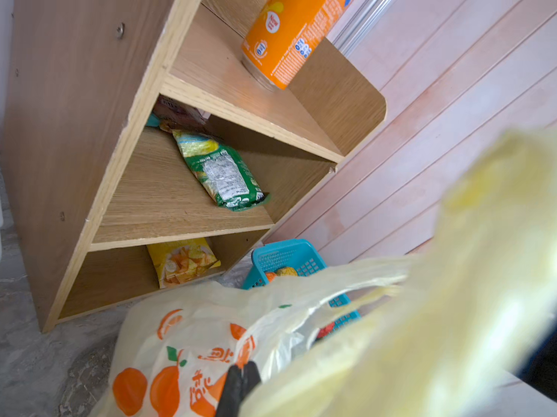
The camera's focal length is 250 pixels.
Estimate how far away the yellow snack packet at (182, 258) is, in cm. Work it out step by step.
True span ≈ 11.2 cm
Edges: (154, 267), (211, 250)
Apparent span = √((211 − 154)² + (267 − 250)²) = 59 px
Distance = focal length × true span ÷ apparent span = 250 × 11.2 ÷ 59 = 47.5 cm
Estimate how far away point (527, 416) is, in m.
0.471
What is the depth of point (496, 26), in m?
0.466
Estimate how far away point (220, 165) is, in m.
0.367
